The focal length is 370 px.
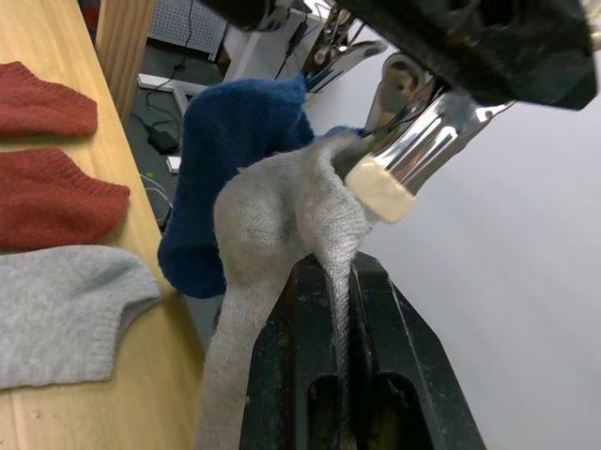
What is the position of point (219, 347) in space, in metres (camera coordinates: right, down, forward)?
(-0.024, 0.036, 0.108)

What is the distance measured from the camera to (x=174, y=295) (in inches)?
10.15

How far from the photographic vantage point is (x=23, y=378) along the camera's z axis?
0.18 meters

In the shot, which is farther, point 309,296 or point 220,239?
point 220,239

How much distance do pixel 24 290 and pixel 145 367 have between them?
8.1cm

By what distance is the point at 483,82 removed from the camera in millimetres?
71

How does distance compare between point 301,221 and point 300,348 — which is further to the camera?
point 301,221

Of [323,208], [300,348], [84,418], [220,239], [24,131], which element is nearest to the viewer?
[300,348]

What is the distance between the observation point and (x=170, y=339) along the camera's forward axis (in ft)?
0.79

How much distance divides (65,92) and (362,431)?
353 mm

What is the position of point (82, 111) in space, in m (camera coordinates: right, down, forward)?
(-0.185, -0.097, 0.309)

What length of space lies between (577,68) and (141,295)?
0.24m

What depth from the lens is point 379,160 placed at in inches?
3.42

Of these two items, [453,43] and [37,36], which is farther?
[37,36]

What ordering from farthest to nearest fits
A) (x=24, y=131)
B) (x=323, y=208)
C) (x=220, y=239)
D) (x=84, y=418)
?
(x=24, y=131) > (x=84, y=418) > (x=220, y=239) > (x=323, y=208)

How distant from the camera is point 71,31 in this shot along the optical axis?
371 mm

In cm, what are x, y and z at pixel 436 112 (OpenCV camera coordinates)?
(3.3, -2.7, 8.8)

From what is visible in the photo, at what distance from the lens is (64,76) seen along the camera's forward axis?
13.05 inches

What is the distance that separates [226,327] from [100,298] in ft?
0.51

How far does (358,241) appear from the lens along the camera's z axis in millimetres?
83

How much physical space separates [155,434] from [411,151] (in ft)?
0.67

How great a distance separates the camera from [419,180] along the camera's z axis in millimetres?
90

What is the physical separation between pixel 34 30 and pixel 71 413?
35.1 centimetres
